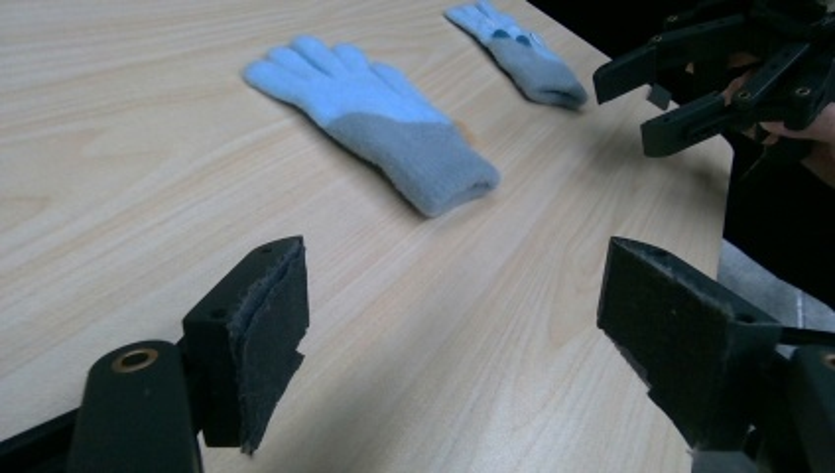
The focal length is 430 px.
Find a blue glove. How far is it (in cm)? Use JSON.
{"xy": [351, 93], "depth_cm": 21.6}
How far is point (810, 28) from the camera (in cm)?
21.7
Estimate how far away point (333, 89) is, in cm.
21.4
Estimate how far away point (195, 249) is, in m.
0.148
